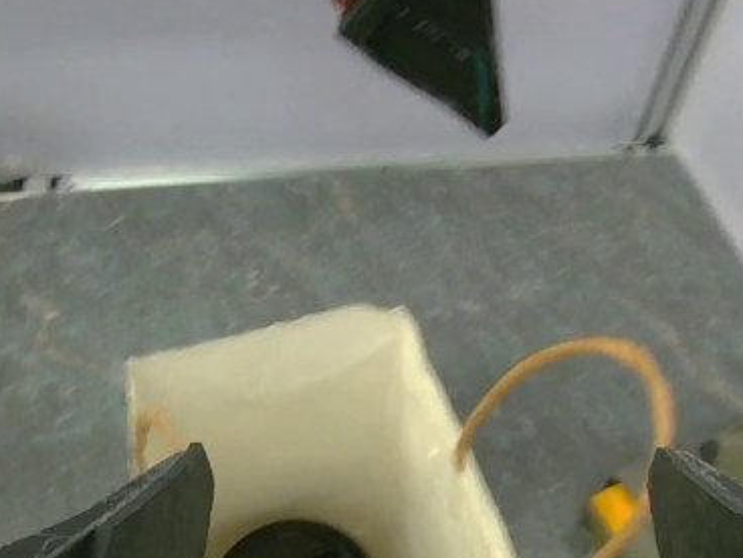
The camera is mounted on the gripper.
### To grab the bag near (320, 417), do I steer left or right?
left

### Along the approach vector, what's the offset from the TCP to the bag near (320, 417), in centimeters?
12.9

